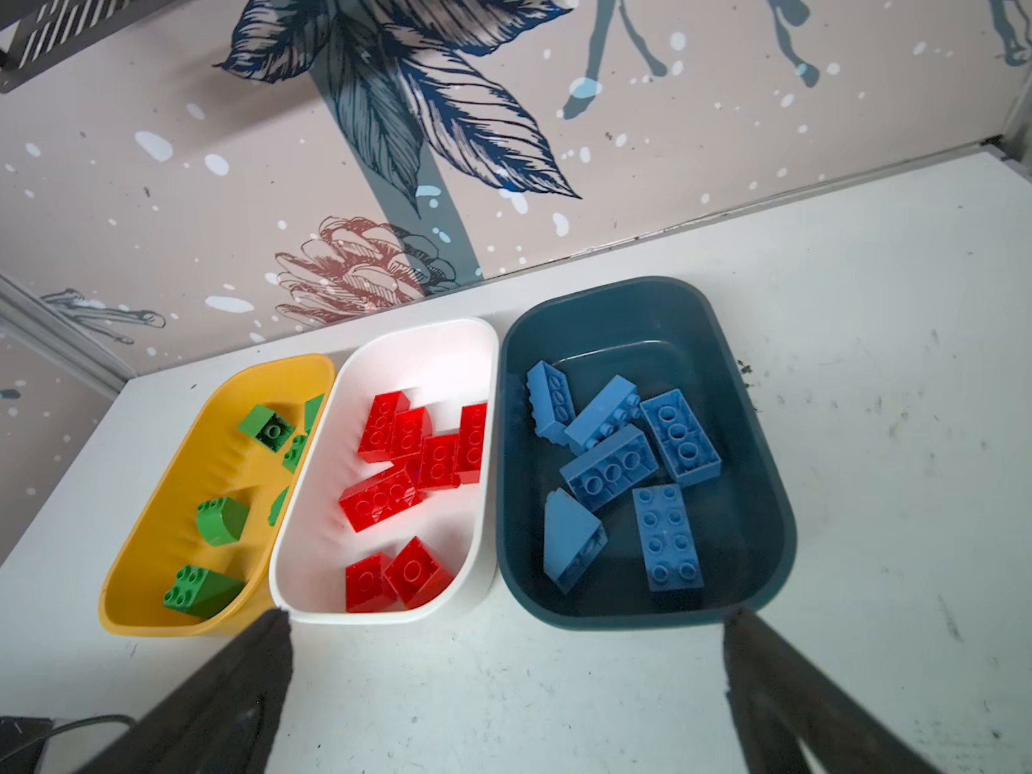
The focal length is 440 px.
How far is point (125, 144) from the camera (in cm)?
47.3
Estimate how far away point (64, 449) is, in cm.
64.6
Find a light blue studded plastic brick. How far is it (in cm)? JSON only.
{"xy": [692, 460], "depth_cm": 30.1}
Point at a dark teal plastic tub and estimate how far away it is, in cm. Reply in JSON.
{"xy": [640, 329], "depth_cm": 38.8}
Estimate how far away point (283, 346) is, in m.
0.601
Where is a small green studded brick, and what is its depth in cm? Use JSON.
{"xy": [202, 592], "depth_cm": 35.2}
